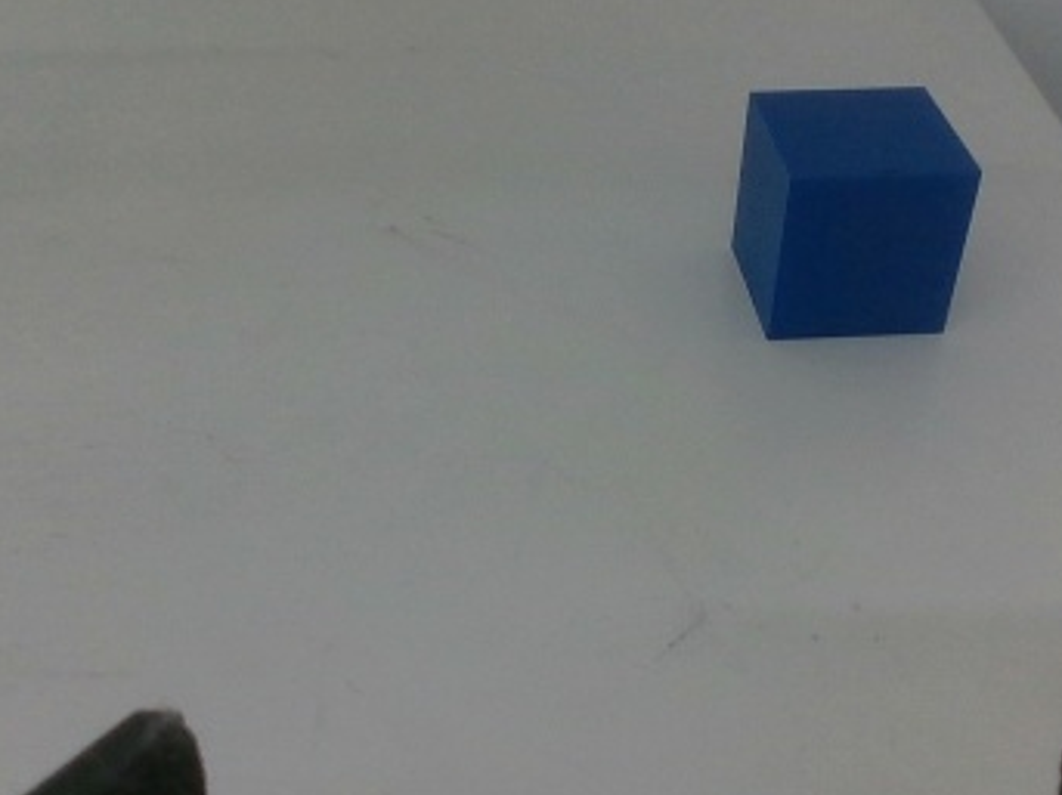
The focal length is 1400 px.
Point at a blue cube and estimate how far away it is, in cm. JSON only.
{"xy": [856, 202], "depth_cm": 35.6}
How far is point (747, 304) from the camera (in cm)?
40.1
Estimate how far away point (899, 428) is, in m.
0.36
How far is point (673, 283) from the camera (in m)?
0.41
